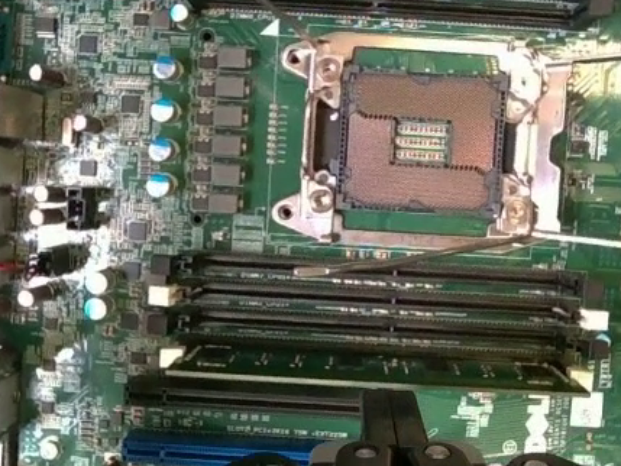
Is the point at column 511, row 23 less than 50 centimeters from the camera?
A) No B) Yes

B

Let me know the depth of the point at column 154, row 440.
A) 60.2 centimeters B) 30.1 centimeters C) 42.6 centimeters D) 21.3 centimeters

D

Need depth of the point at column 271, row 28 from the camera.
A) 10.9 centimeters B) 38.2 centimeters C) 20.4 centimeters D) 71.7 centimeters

C

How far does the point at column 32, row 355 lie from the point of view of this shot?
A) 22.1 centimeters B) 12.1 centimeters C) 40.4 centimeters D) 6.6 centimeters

A

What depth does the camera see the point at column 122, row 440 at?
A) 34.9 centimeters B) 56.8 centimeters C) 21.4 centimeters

C

